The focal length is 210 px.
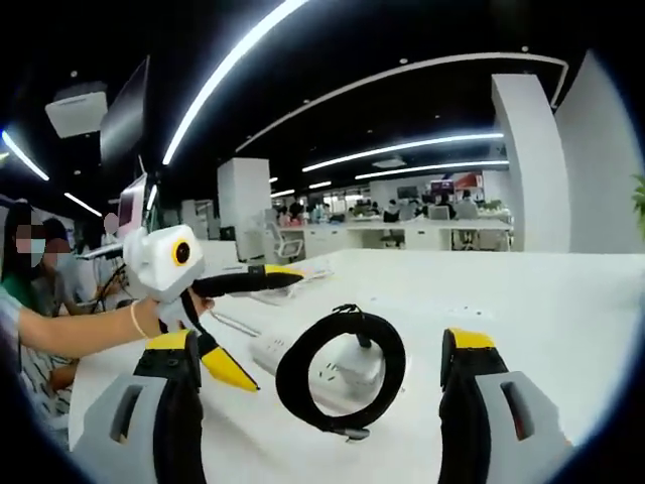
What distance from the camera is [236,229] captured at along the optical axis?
437.8cm

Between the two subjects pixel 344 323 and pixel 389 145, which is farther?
pixel 389 145

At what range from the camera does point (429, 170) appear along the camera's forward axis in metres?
4.548

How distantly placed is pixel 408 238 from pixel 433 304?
77.67 inches

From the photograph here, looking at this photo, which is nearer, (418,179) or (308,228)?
(308,228)

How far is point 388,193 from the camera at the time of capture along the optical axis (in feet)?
16.172

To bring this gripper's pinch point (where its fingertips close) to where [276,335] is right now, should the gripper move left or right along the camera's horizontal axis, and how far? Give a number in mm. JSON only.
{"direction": "left", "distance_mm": 74}

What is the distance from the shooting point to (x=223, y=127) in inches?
127.65

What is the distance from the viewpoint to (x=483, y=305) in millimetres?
313

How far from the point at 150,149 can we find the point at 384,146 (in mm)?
5094

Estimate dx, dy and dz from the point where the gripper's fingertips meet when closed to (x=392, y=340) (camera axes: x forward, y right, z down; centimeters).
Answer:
(1.1, 4.1, 1.7)

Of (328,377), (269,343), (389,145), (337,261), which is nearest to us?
(328,377)

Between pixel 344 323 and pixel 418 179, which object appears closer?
pixel 344 323

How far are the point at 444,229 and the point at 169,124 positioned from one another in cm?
432.8

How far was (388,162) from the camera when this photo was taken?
15.248 ft

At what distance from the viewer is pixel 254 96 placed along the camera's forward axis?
2525 millimetres

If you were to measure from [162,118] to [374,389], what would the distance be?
3.898 m

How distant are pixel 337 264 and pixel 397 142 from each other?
170.94 inches

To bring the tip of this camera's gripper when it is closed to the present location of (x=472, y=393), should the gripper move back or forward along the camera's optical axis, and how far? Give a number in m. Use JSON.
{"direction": "back", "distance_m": 0.086}

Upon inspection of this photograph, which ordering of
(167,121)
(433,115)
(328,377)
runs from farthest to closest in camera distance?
1. (433,115)
2. (167,121)
3. (328,377)

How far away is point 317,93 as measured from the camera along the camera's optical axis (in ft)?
8.525

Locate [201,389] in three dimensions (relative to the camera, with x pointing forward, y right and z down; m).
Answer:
(0.184, -0.148, 0.184)

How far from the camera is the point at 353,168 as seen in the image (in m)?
5.267

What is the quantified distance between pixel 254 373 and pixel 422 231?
223.9 centimetres

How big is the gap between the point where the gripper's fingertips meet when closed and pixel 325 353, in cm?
12.6

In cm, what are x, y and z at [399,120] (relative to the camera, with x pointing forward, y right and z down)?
(341.9, 150.3, -231.7)

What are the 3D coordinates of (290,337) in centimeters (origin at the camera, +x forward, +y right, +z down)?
(27.1, -4.2, 13.2)
